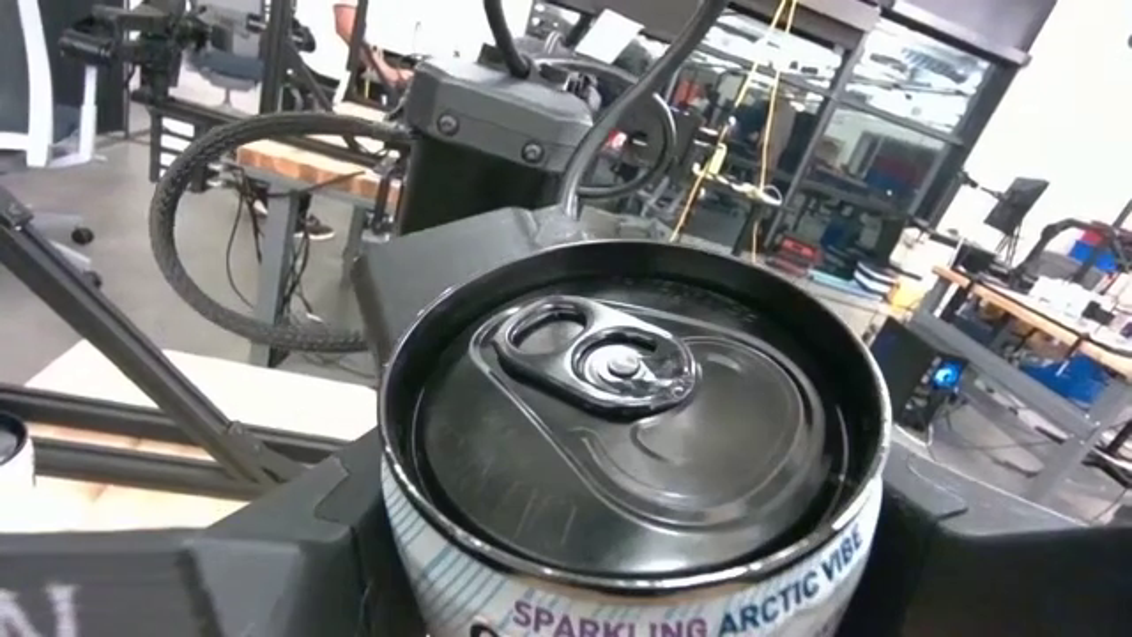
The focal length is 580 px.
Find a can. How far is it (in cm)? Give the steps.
Pixel: (639, 418)
Edge pixels: (384, 438), (888, 438)
Size in pixels = 888 - 384 = 504 px
Physical size ≈ 6.0 cm
Depth = focal length · physical size / size in pixels = 580 · 6.0 / 504 = 6.9 cm
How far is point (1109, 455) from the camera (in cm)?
276.9
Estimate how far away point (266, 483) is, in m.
0.47
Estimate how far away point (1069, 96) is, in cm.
386.2
